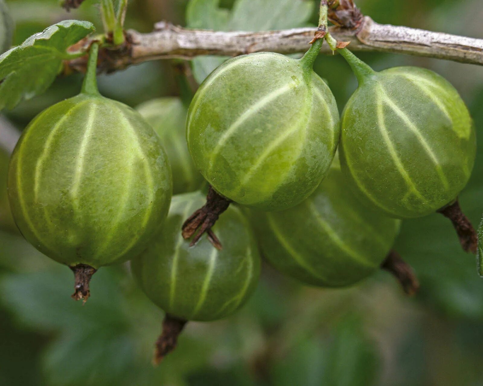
- Let me know the depth of the short green peduncle at pixel x=91, y=72.
- 8.8 cm
- Estimate depth: the green gooseberry at pixel x=89, y=181.
- 7.7 cm
- Please tell me the depth of the spot at x=68, y=162 as seen from the camera.
- 7.7 cm
- From where this photo was taken, how far away is the spot at x=444, y=115?
- 7.9 cm
- If I'm looking through this camera, how far away is the spot at x=356, y=238?
- 9.0 cm
- What's the 3D distance the green gooseberry at pixel x=89, y=181 to the short green peduncle at pixel x=91, y=72?
- 1.8 cm
